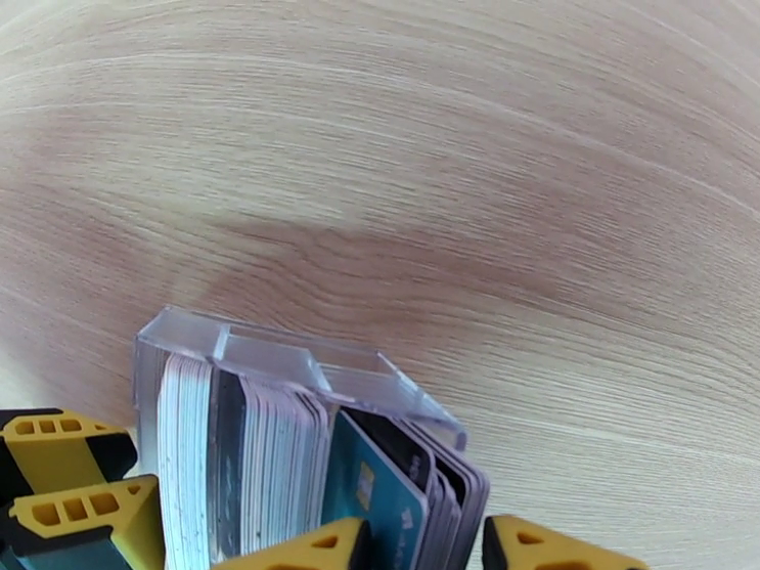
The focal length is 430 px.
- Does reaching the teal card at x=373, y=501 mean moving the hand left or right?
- left
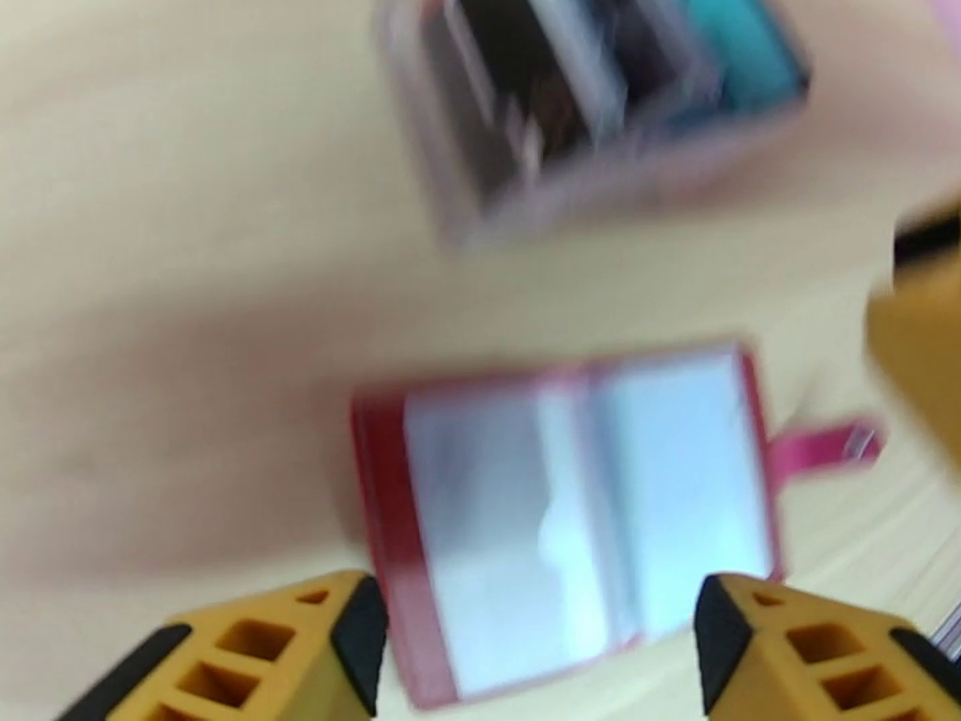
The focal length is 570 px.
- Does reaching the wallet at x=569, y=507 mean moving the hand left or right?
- right
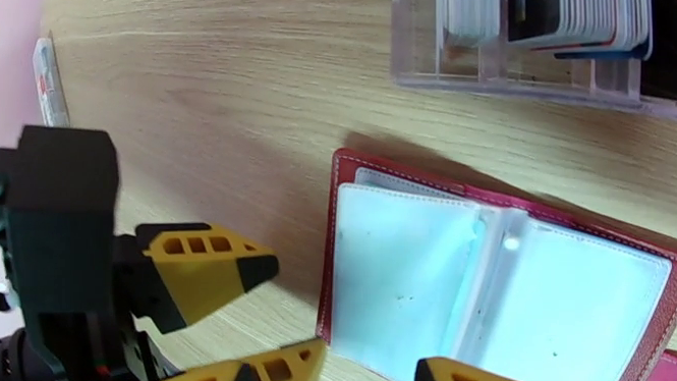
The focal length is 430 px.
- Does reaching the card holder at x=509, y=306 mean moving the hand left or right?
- right
